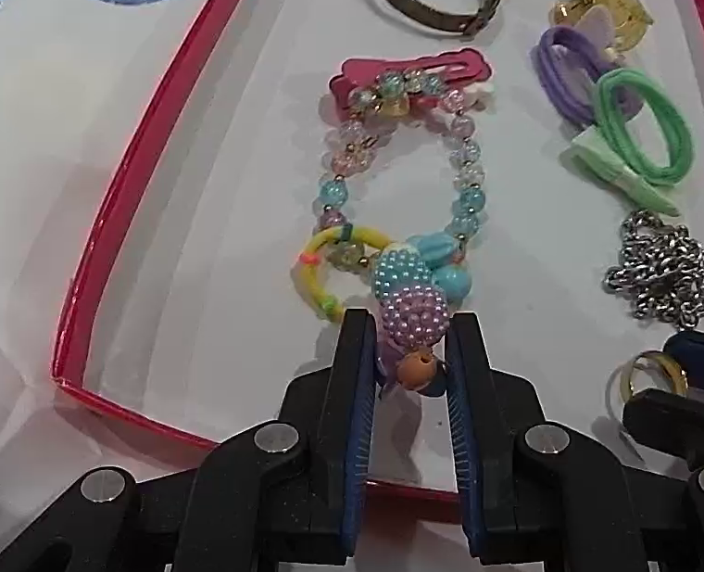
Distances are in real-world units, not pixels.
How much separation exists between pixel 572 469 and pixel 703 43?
0.822 feet

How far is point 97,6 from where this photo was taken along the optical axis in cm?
16.2

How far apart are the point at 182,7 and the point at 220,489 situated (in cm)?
16.1

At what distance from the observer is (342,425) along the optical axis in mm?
89

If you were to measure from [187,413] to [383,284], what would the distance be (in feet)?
0.187

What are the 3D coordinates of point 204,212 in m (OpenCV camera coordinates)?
(-0.041, -0.019, 0.152)

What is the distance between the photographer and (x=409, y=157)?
174mm

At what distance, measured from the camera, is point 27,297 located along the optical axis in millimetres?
130

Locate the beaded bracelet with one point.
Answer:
[408, 215]

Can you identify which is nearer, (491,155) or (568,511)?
(568,511)

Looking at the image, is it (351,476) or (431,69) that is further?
(431,69)

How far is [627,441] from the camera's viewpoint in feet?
0.494

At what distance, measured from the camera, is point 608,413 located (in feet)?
0.506

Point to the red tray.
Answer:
(167, 118)

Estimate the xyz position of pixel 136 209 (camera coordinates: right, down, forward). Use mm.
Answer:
(-55, -18, 139)

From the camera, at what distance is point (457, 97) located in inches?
7.00

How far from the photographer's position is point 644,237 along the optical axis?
0.583 ft

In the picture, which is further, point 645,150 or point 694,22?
point 694,22
